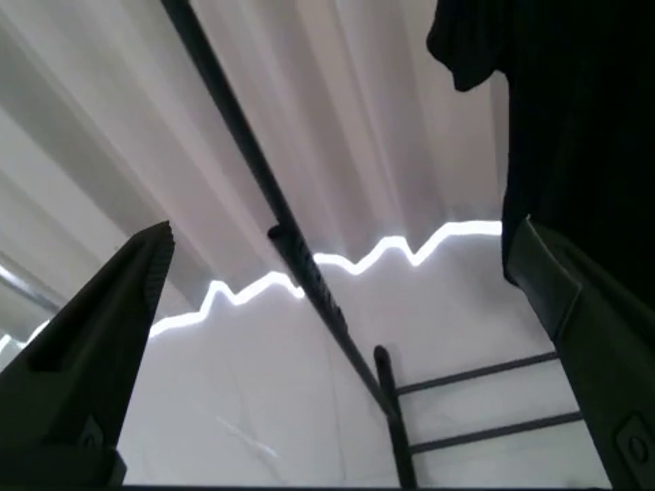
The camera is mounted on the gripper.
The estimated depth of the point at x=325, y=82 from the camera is 93.7 cm.
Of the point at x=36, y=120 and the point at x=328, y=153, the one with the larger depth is the point at x=328, y=153.
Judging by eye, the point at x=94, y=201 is 108.4 cm from the camera.
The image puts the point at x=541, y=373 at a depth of 107.3 cm.
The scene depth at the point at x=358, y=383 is 116.6 cm.
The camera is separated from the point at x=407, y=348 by 119.4 cm.
